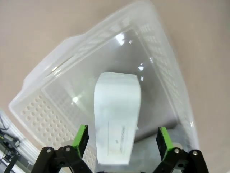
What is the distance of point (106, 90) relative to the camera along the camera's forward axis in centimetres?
13.0

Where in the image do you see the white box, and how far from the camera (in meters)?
(117, 108), 0.133 meters

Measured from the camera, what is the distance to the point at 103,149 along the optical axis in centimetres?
16.0

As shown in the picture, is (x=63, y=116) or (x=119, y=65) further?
(x=63, y=116)

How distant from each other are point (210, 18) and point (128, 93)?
0.534 feet

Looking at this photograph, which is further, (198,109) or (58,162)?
(198,109)

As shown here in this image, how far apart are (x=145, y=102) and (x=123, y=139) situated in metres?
0.079

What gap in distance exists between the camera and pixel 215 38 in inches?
5.52

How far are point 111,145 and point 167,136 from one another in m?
0.073

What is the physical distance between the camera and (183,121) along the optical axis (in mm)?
211

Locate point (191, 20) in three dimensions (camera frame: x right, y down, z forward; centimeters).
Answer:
(10.8, -9.5, 13.7)

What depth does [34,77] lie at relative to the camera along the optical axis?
0.219 m

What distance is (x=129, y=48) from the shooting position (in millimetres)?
172

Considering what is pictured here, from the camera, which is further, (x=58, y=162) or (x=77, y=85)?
(x=77, y=85)

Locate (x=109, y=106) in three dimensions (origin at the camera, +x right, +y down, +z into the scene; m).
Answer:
(-0.004, 0.016, 0.133)

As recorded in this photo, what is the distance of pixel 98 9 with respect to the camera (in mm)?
153

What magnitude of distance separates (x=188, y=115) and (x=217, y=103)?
6.2 cm

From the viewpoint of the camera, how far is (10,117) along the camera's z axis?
0.972 ft
